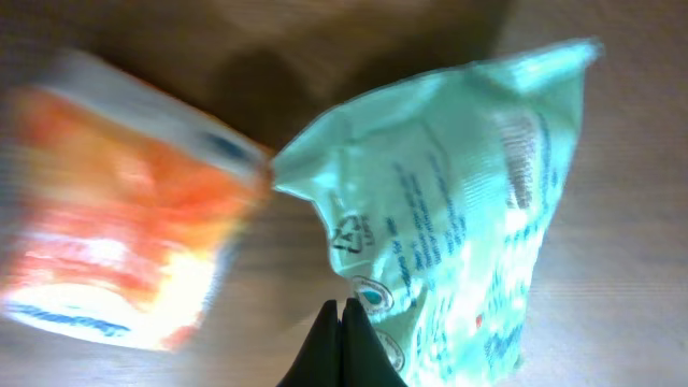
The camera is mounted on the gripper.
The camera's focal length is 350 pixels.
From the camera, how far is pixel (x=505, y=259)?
10.5 centimeters from the camera.
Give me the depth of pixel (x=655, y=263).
About 15.3 centimeters.
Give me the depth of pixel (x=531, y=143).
I'd say 10.0 centimeters.
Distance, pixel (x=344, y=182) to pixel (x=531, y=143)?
5.5 centimeters
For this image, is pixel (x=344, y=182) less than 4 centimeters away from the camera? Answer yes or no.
No
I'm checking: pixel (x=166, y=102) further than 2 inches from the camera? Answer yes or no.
Yes
